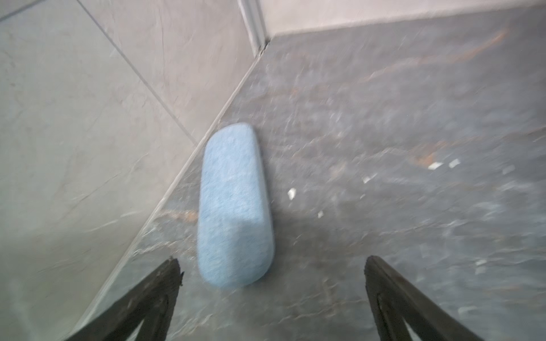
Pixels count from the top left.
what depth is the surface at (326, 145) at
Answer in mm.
216 mm.

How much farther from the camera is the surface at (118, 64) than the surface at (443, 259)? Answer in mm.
94 mm.

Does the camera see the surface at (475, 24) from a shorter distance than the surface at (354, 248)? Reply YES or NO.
NO.

